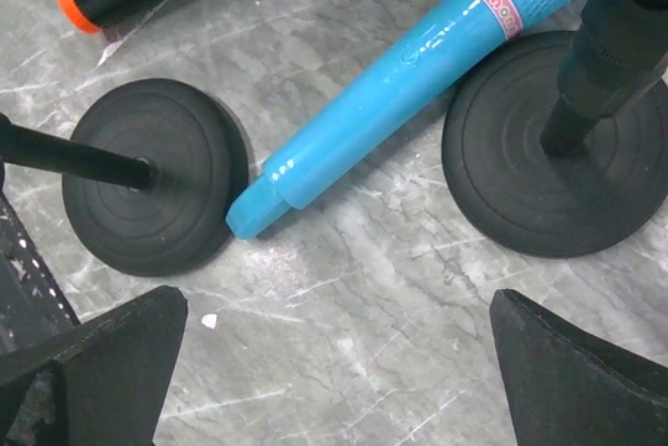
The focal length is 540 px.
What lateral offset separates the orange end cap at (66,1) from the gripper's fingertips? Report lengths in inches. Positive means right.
-6.3
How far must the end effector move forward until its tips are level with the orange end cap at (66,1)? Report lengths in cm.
21.4
